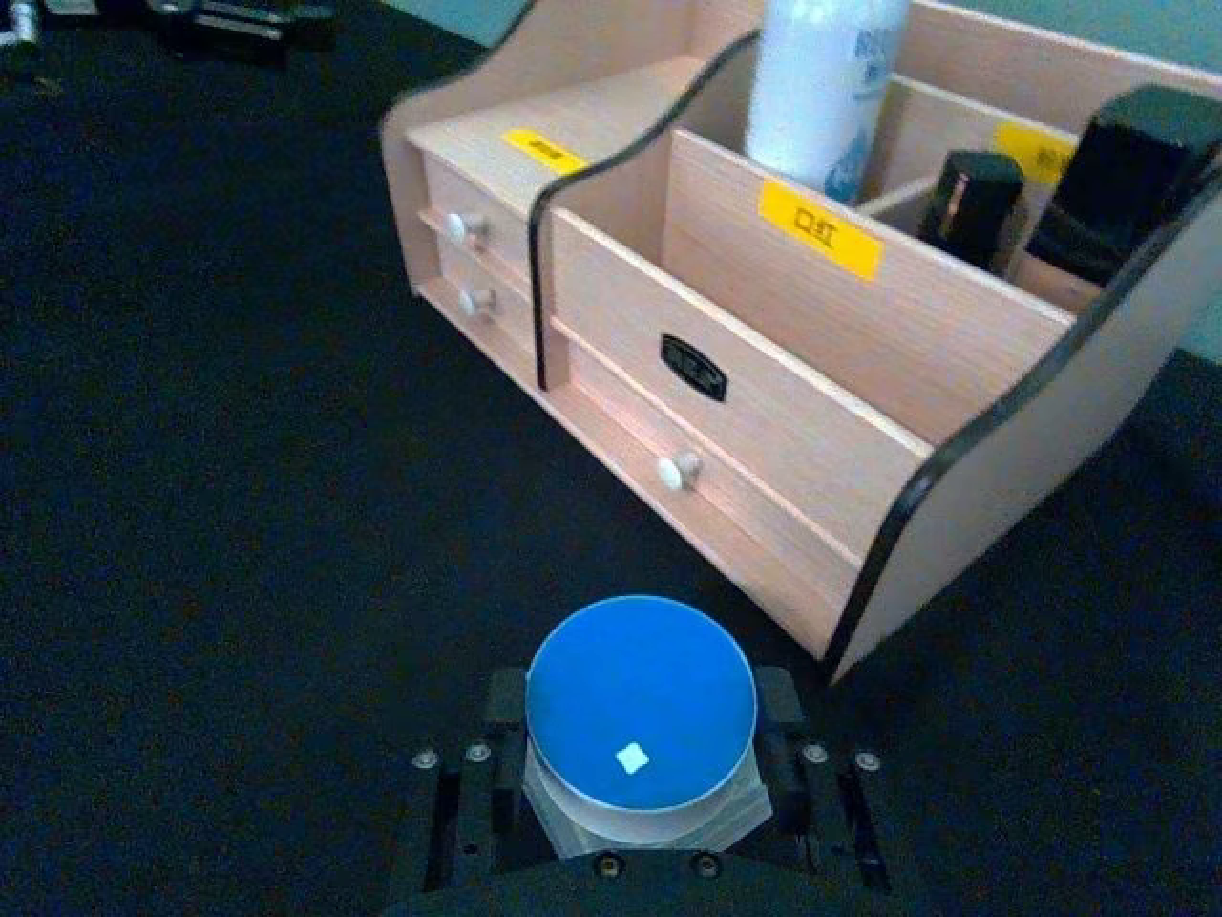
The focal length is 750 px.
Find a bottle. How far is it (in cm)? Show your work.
Location: (829, 52)
Edges: (757, 72), (881, 103)
Apparent span = sqrt((881 - 757)**2 + (103 - 72)**2) = 128 px
True span ~ 4.2 cm
Distance = focal length * true span / apparent span = 750 * 4.2 / 128 = 24.6 cm
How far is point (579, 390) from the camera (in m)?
0.325
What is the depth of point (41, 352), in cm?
34.8
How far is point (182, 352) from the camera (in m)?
0.350
